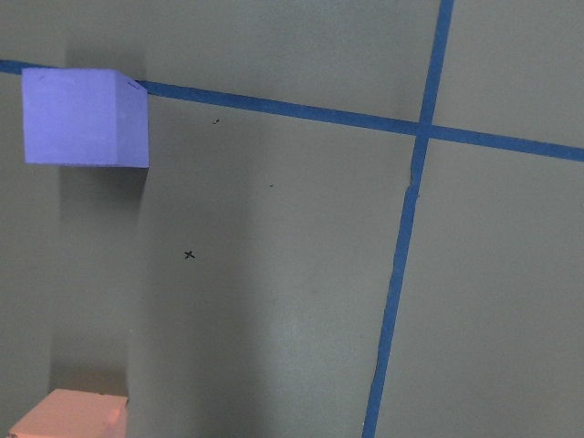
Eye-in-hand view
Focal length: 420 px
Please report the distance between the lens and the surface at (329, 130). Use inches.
13 in
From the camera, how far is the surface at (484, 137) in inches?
13 in
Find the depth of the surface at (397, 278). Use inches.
13 in
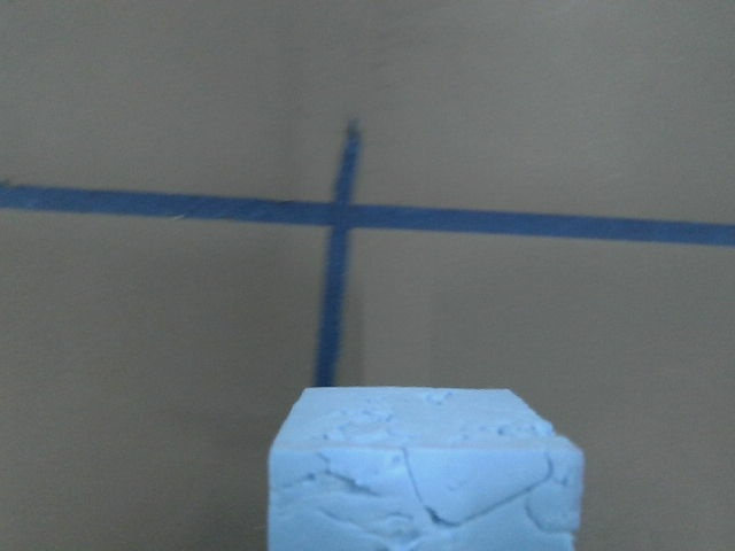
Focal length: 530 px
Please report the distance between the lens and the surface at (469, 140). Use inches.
9 in
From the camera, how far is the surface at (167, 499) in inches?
9 in
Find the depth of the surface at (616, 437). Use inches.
9 in
